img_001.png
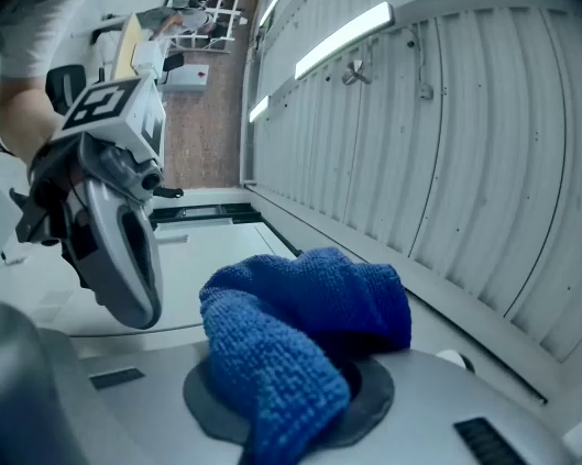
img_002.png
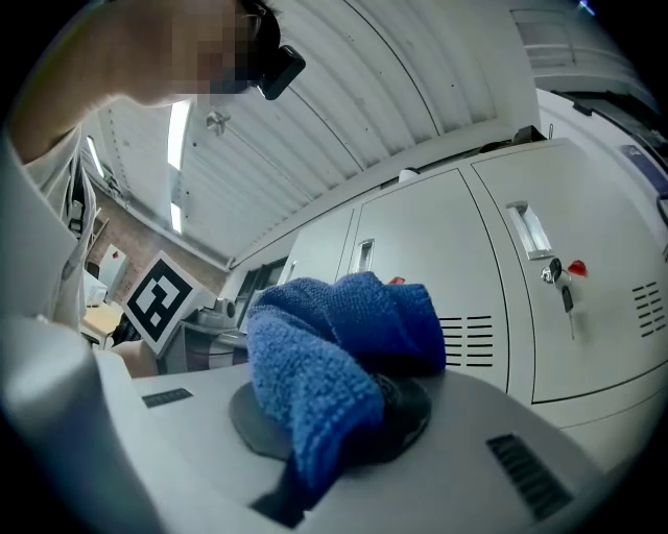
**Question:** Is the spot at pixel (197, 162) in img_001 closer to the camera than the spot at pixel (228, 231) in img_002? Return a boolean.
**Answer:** False

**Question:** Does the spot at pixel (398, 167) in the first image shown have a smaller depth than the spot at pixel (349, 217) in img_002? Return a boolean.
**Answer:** False

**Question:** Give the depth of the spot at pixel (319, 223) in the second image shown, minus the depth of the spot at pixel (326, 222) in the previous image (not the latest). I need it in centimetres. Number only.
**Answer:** -127

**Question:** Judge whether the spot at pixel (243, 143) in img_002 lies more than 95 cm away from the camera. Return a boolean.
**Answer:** True

